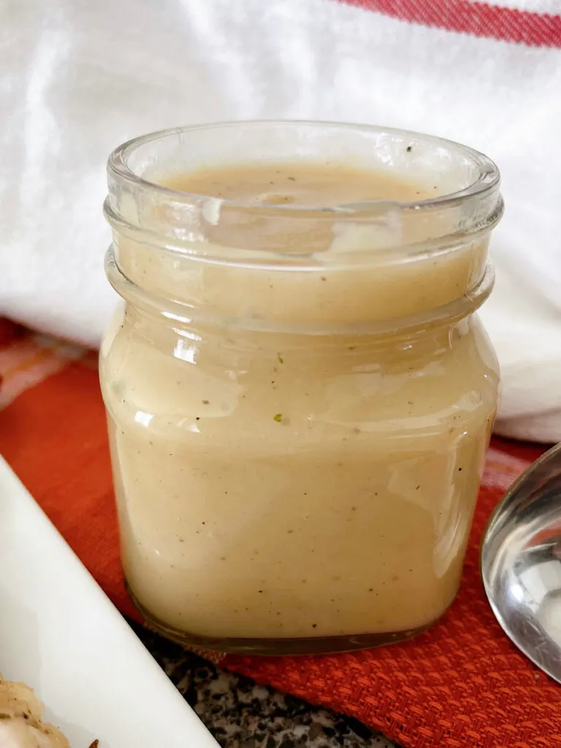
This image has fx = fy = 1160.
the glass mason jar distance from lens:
20.1 cm
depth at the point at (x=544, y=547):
24.6 cm
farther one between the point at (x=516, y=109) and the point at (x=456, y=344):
the point at (x=516, y=109)
